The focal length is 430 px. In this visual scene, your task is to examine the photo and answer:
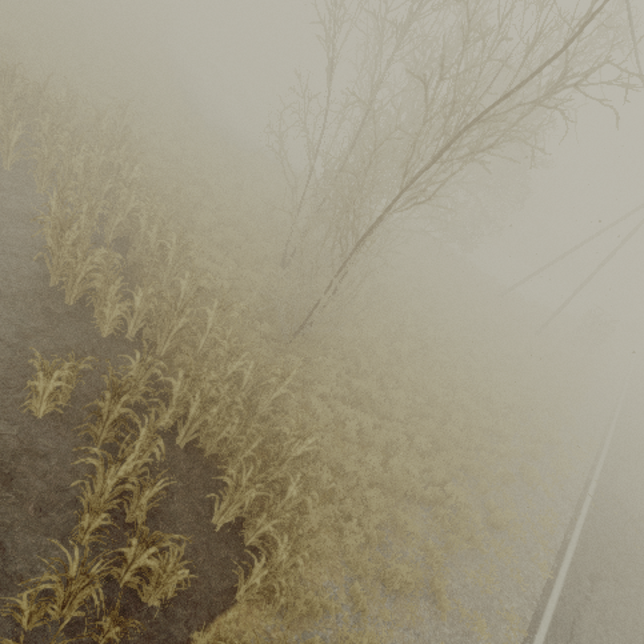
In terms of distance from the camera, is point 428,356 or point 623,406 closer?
point 428,356

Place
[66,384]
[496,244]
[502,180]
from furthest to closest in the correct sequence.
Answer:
[496,244] > [502,180] > [66,384]

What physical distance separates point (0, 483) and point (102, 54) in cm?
2471

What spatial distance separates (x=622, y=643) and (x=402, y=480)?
6.72 metres

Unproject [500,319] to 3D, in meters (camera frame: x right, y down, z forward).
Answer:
(10.89, -0.07, 26.41)

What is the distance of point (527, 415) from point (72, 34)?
96.4 feet

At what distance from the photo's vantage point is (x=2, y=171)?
12.1m

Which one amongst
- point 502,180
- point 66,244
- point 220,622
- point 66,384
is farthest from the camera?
point 502,180

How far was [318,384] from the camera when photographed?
11.6m

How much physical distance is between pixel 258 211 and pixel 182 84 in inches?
647

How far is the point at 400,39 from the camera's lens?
11517 mm

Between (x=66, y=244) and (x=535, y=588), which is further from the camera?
(x=535, y=588)

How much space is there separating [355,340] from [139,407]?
27.1 ft

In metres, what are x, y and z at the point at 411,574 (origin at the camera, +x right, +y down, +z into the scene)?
(1.76, 5.00, 8.09)

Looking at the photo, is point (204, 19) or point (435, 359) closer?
point (435, 359)

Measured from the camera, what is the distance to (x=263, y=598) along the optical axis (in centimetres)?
624

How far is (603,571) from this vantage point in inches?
470

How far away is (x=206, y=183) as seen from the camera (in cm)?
1746

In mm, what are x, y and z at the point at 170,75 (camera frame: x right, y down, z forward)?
(-9356, -14983, 27278)

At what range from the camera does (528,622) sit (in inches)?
363

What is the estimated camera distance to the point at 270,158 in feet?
90.7
